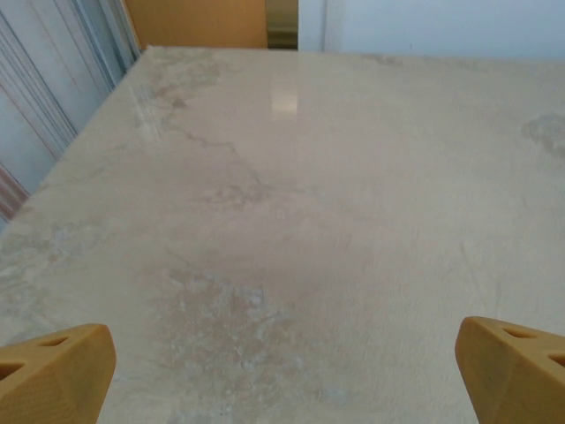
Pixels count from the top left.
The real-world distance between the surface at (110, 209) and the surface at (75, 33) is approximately 24 centimeters.
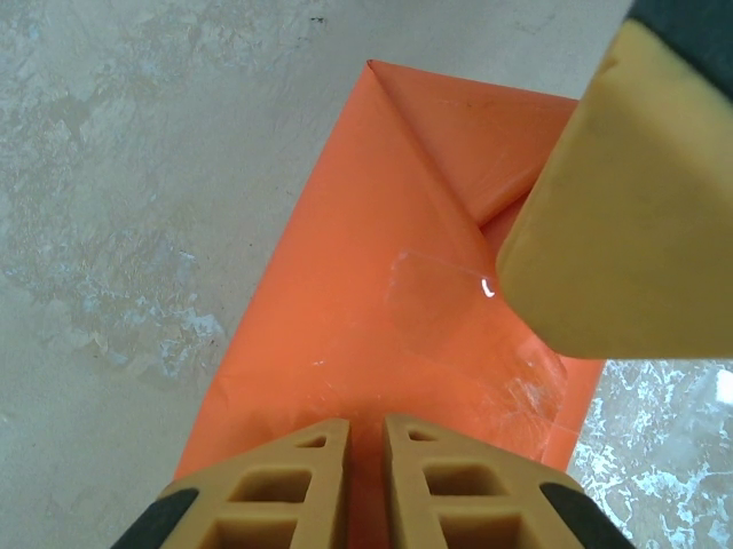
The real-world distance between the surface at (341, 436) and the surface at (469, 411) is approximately 3 centimeters.
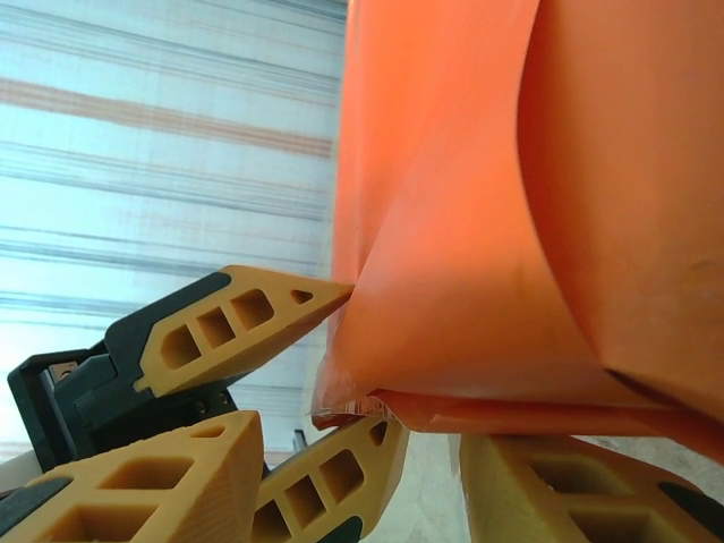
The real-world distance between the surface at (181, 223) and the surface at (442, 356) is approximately 69 centimeters.
